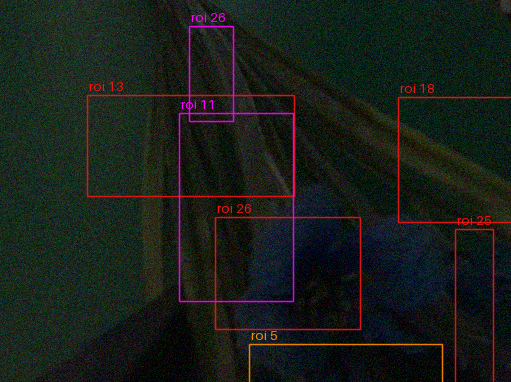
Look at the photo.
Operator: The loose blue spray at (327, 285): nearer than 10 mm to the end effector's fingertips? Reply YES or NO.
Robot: NO
